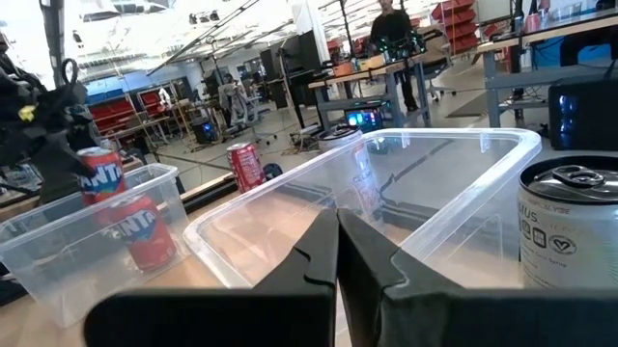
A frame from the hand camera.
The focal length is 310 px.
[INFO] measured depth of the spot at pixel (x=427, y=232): 0.17 m
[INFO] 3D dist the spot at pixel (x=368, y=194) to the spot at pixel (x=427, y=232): 0.25 m
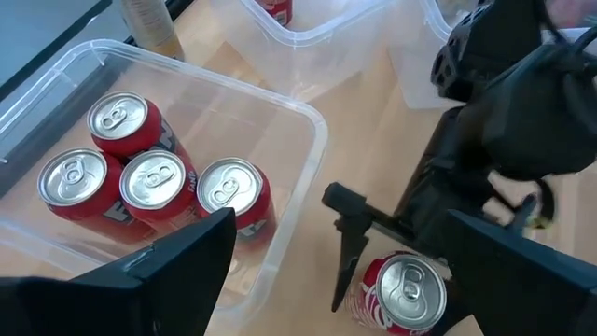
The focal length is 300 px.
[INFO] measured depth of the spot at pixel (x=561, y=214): 0.39 m
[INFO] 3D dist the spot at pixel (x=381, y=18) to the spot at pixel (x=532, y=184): 0.30 m
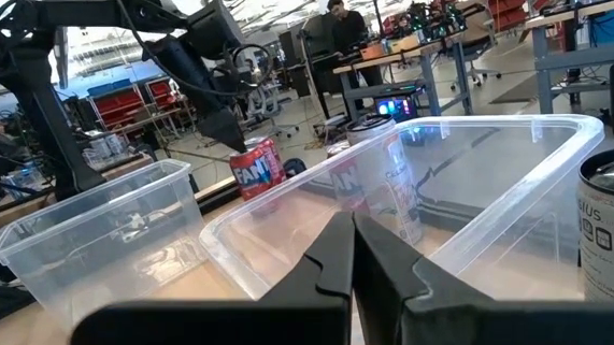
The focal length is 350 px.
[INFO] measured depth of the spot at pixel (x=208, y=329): 0.04 m
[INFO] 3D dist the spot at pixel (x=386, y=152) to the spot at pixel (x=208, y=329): 0.36 m
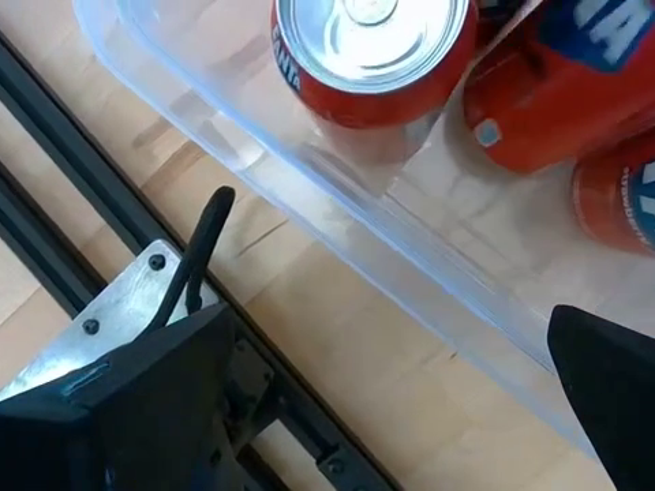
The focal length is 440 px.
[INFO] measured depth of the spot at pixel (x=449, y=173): 0.25 m
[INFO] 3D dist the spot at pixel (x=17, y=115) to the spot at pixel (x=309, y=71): 0.23 m
